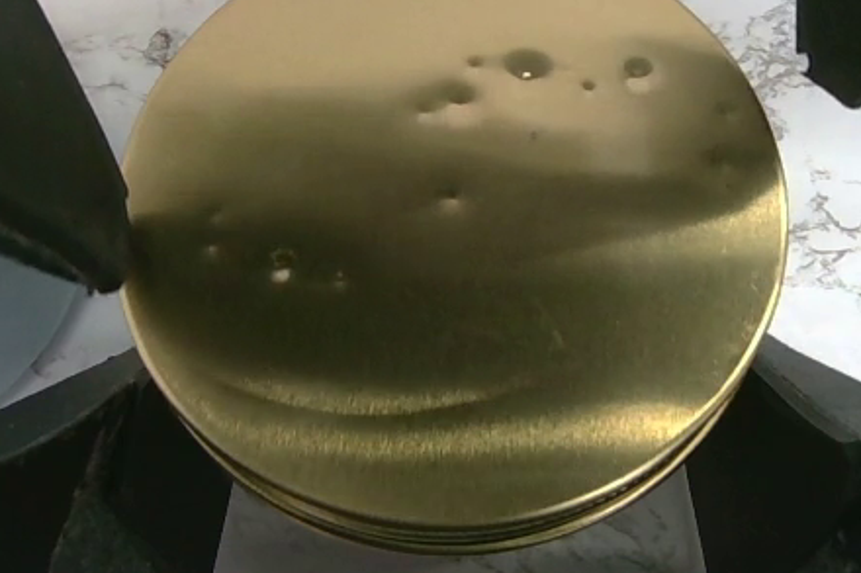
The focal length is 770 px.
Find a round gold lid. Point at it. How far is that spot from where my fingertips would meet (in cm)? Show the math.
Where the fingertips would meet: pixel (462, 310), depth ≈ 14.9 cm
Round gold lid: pixel (454, 233), depth ≈ 8.9 cm
Ahead = object depth - fingertip depth = 8.9 - 14.9 = -6.0 cm
Right of the fingertips ≈ 0.0 cm
Down from the fingertips ≈ -1.6 cm
Total distance = √(ahead² + right² + down²) = √((-6.0)² + 0.0² + (-1.6)²) = 6.2 cm
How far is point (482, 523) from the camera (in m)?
0.076
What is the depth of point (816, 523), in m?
0.083
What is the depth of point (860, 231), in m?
0.161
